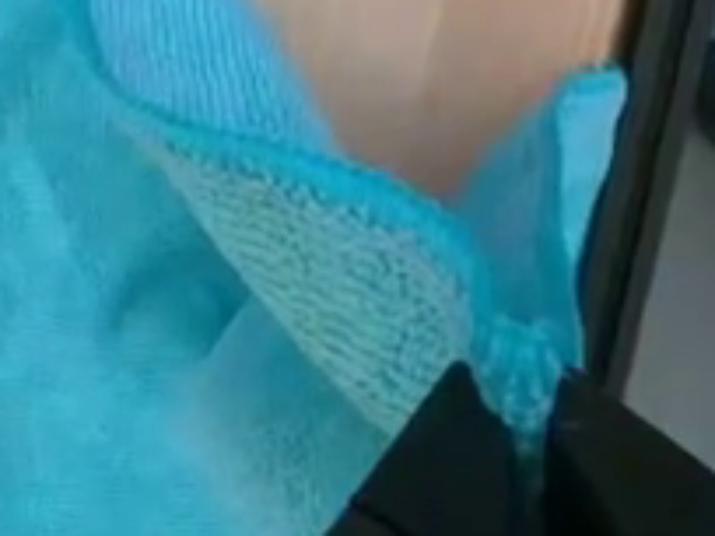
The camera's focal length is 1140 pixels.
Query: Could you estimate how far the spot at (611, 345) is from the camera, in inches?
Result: 12.6 inches.
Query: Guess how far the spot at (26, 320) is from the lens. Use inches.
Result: 12.6 inches.
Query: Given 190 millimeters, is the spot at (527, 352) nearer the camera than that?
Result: Yes.
